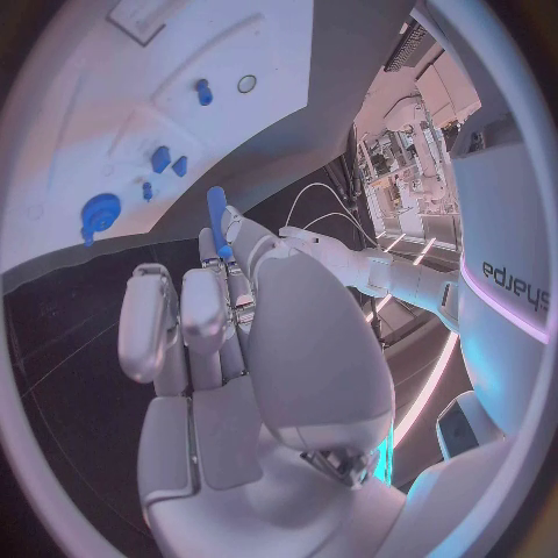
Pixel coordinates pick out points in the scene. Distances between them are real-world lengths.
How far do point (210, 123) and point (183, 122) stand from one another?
0.038m

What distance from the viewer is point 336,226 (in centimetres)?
65.5

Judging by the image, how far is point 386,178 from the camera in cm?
243.3

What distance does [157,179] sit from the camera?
0.180m

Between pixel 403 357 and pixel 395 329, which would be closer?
pixel 403 357

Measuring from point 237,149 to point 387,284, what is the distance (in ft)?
1.437

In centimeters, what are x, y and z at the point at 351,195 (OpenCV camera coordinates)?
(34.3, -29.2, 61.0)

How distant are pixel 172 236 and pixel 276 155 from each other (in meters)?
0.368

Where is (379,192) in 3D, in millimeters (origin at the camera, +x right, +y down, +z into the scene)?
(2341, -1529, 2832)

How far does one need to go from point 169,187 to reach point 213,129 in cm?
12.1

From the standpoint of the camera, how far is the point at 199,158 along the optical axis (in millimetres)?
202

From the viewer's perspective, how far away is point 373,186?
2683 millimetres

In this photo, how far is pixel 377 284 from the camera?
372 millimetres

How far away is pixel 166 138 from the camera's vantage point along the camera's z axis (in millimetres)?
129

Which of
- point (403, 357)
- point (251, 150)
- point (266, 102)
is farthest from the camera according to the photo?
point (403, 357)

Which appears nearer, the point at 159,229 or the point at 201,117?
the point at 201,117

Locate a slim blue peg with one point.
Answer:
(217, 217)

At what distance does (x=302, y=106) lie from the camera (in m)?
0.199
